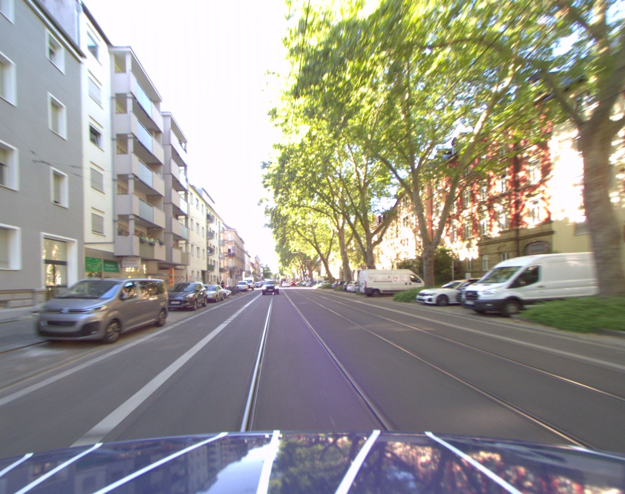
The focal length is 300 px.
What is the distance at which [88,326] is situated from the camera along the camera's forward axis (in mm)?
6763

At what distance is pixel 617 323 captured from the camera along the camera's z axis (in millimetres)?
8782

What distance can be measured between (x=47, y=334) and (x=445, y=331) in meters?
11.1

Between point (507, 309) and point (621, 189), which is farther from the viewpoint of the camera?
point (621, 189)

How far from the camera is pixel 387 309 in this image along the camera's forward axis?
52.4ft

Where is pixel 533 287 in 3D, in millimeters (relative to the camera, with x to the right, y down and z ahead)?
(8238, 1617, 12291)

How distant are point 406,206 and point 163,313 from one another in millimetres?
43902

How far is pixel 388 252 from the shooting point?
58807 millimetres

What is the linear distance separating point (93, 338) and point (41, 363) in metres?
1.18

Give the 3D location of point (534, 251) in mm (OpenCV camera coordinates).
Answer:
(17875, 608, 26921)

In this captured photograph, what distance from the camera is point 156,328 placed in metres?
10.4

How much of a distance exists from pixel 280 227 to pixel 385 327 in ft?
129

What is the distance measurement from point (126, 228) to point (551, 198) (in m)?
32.2

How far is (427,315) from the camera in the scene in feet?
45.1

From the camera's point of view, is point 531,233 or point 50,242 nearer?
point 50,242

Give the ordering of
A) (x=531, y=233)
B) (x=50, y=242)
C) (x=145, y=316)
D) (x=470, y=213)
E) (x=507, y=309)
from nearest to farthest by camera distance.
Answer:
(x=145, y=316) < (x=507, y=309) < (x=50, y=242) < (x=531, y=233) < (x=470, y=213)

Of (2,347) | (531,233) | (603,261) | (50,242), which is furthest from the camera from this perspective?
(531,233)

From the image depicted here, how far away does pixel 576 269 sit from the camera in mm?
12597

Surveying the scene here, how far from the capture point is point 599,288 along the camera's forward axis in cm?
1030

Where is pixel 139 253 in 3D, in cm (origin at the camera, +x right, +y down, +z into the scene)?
(-1218, 44, 1942)

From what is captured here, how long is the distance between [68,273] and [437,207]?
132 feet

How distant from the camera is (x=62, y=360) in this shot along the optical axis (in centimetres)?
605

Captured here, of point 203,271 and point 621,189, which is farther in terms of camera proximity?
point 203,271
